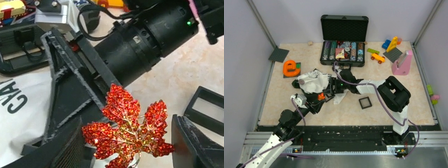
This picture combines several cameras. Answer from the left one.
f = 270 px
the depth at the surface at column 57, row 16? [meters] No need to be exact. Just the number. 0.30
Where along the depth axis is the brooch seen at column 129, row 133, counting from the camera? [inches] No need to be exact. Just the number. 5
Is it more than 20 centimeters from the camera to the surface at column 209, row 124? yes
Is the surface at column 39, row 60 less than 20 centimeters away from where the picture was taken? no
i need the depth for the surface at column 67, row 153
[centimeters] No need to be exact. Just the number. 10
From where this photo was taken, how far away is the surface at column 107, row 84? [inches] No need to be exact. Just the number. 10
